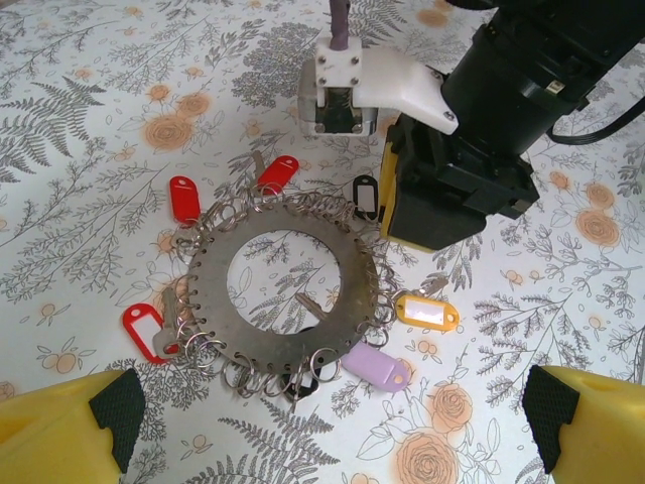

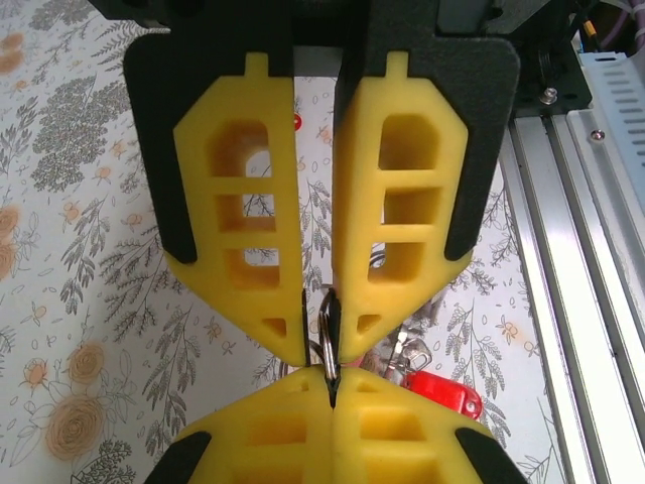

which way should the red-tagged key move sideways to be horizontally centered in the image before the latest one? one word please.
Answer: right
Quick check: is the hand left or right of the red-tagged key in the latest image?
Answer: left
